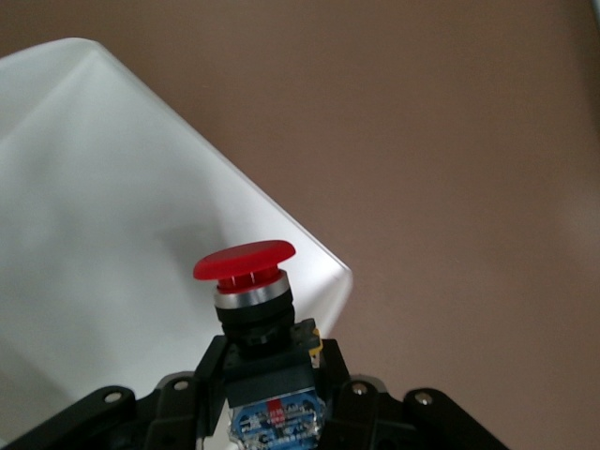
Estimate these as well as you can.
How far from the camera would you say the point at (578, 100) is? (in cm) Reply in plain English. Around 45.6 cm.
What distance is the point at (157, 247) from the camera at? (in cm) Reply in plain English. 27.7 cm.
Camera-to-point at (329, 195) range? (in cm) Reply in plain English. Around 42.4 cm.
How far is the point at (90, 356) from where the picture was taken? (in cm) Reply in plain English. Approximately 27.0 cm.
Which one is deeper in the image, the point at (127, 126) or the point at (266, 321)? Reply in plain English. The more distant is the point at (127, 126).
